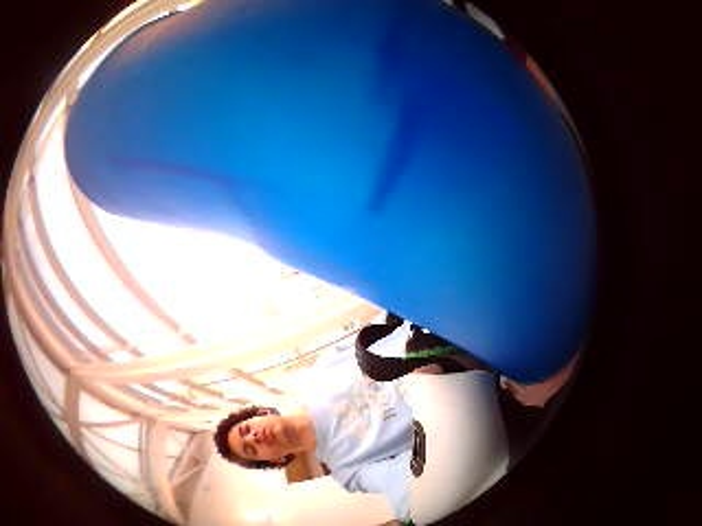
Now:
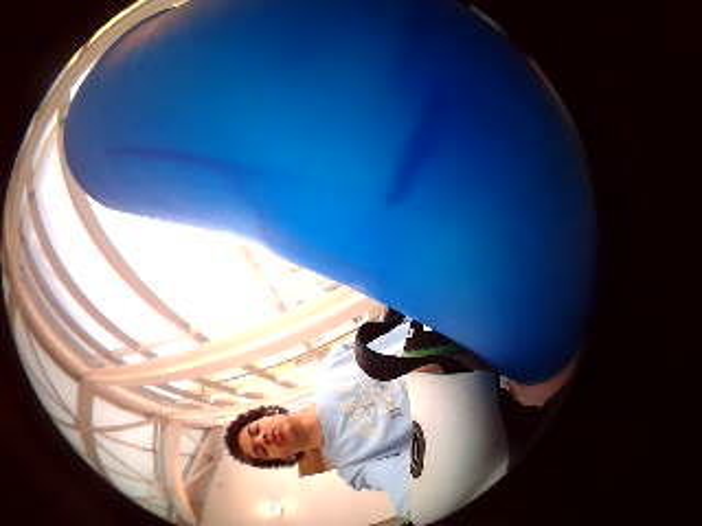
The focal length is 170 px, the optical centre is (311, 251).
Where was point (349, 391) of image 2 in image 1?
[343, 393]
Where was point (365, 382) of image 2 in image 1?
[358, 384]
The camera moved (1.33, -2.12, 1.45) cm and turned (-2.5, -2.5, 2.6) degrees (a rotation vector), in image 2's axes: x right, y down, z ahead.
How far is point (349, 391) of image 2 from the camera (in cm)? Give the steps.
Match in image 1: (343, 393)
Lens distortion: too large to triangulate
Estimated depth ~ 42.5 cm
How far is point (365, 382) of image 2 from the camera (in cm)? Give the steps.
Match in image 1: (358, 384)
Lens distortion: too large to triangulate
Estimated depth ~ 42.2 cm
